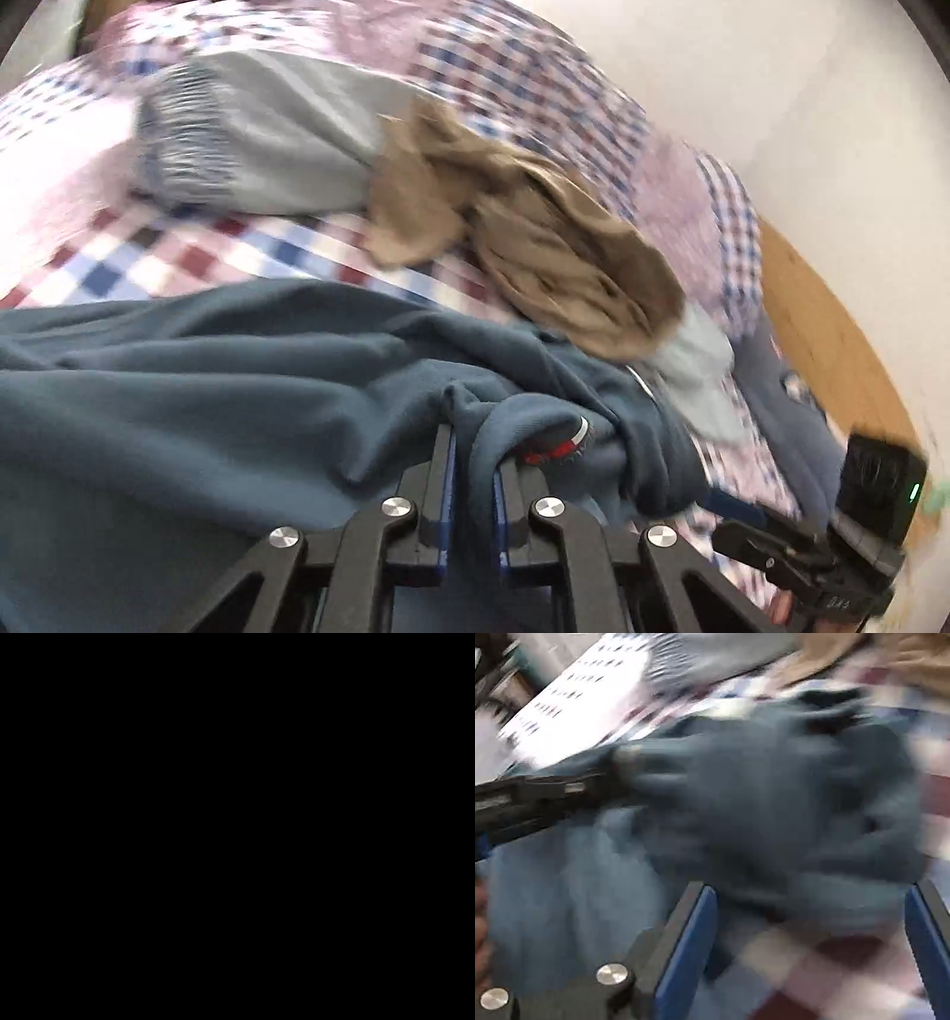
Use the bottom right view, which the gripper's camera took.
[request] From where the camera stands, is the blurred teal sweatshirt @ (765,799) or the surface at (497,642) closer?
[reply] blurred teal sweatshirt @ (765,799)
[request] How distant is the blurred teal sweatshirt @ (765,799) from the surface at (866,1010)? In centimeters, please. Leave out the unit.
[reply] 9.9
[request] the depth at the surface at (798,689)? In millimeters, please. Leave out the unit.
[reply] 339
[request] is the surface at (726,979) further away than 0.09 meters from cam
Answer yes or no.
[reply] Yes
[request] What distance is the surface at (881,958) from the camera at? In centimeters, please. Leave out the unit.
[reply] 17.2
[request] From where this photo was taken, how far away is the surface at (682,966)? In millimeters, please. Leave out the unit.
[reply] 88
